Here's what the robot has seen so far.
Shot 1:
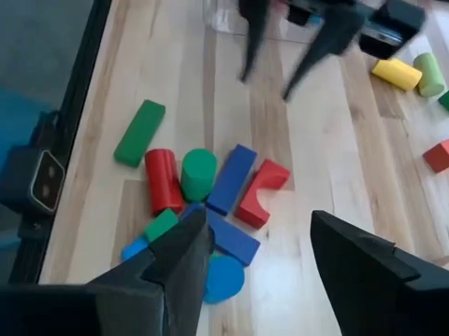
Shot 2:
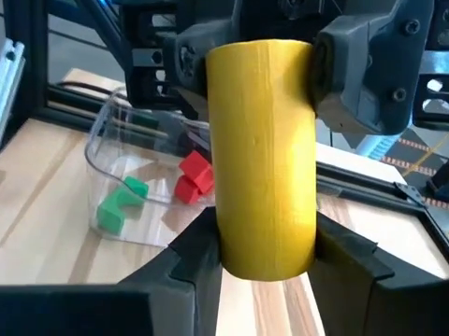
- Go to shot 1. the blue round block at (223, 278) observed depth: 0.218 metres.
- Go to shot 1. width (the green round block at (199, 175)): 0.028 metres.
